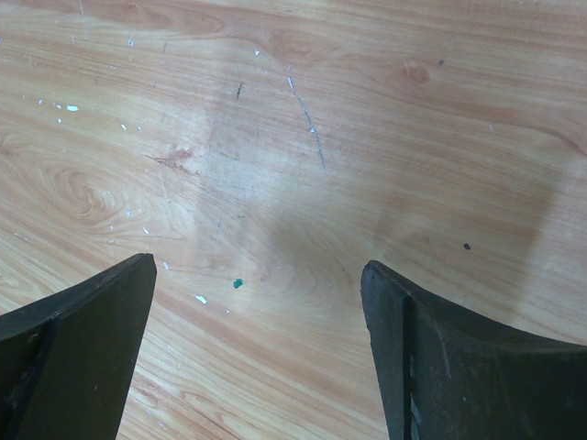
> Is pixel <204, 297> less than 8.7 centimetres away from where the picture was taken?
no
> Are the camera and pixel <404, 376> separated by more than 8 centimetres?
yes
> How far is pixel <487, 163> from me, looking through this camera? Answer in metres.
approx. 0.137 metres
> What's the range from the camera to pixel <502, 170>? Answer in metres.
approx. 0.136 metres
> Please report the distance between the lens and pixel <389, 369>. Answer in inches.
approx. 4.5 inches
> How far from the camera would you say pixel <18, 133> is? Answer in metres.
approx. 0.228 metres
